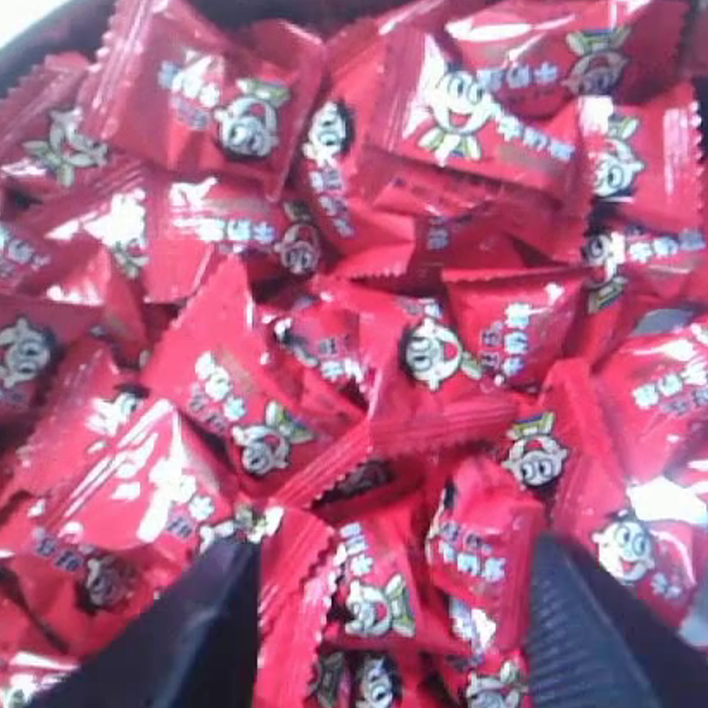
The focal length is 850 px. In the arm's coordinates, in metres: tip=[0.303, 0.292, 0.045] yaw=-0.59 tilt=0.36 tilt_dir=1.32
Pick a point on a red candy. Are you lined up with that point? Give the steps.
Red candy: at (189, 95)
Where the gripper would land: (417, 537)
Gap right in the image ≈ -0.041 m
Gap up in the image ≈ 0.080 m
Image right, in the arm's axes = (cos(yaw), sin(yaw)) = (cos(-0.59), sin(-0.59)) = (0.831, -0.556)
Image up, in the arm's axes = (-sin(yaw), cos(yaw)) = (0.556, 0.831)
Move = gap right * image right + gap up * image up = -0.041 * (0.831, -0.556) + 0.080 * (0.556, 0.831) = (0.010, 0.089) m
Goal = tip + move = (0.303, 0.292) + (0.010, 0.089) = (0.313, 0.381) m
Distance to move = sqrt(0.010^2 + 0.089^2) = 0.090 m
Lined up (within 0.02 m)? 0.090 >= 0.02, so no
